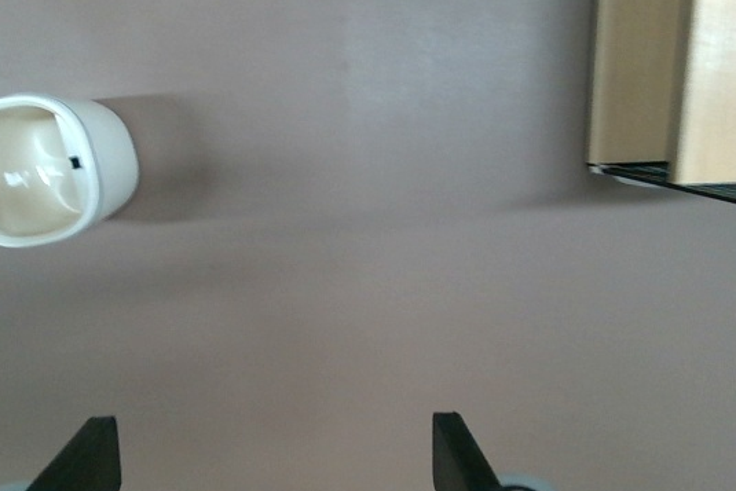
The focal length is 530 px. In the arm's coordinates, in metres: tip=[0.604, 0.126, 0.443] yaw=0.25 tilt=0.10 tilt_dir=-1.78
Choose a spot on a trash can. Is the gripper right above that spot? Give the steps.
Trash can: at (40, 171)
Spot straight below the gripper: (324, 188)
Gap right in the picture: about -0.261 m
Gap up in the picture: about 0.038 m
Picture right, in the arm's axes = (cos(yaw), sin(yaw)) = (cos(0.25), sin(0.25)) = (0.969, 0.247)
Picture up, in the arm's axes = (-sin(yaw), cos(yaw)) = (-0.247, 0.969)
Move = gap right * picture right + gap up * picture up = -0.261 * (0.969, 0.247) + 0.038 * (-0.247, 0.969) = (-0.262, -0.028) m
Goal = tip + move = (0.604, 0.126) + (-0.262, -0.028) = (0.342, 0.098) m
Distance to move = sqrt((-0.262)^2 + (-0.028)^2) = 0.263 m
Lined up (within 0.02 m)? 0.263 >= 0.02, so no
